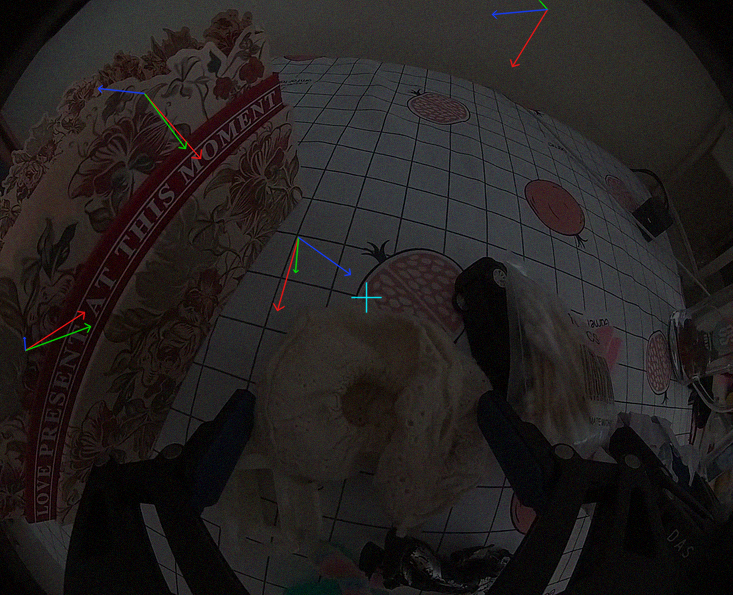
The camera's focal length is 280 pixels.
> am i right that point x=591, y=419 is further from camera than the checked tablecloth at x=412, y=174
nope
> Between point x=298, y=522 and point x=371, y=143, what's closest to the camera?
point x=298, y=522
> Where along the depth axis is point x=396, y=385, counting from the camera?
roughly 103 millimetres
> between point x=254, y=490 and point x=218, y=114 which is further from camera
point x=254, y=490
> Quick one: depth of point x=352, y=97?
roughly 209 millimetres
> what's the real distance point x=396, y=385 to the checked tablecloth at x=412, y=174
roughly 148 millimetres
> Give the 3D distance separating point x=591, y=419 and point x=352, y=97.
roughly 300 millimetres
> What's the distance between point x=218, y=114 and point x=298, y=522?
roughly 162 millimetres
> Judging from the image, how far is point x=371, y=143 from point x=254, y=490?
roughly 236 millimetres
